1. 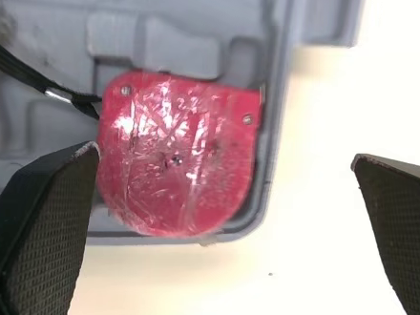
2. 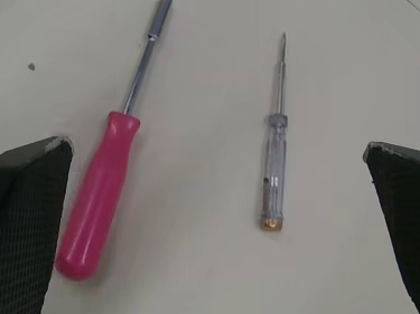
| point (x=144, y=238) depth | 8.9in. |
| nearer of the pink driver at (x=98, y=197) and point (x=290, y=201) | The pink driver at (x=98, y=197). |
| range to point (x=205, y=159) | 9.8in. |
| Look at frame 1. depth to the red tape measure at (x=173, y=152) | 5.2in. |
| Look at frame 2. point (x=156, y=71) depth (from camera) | 9.9in. |
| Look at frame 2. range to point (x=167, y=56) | 10.1in. |
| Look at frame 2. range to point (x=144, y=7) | 10.2in. |
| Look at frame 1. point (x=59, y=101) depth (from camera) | 5.2in. |
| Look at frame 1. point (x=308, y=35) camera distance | 5.4in. |
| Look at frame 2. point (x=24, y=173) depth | 2.8in. |
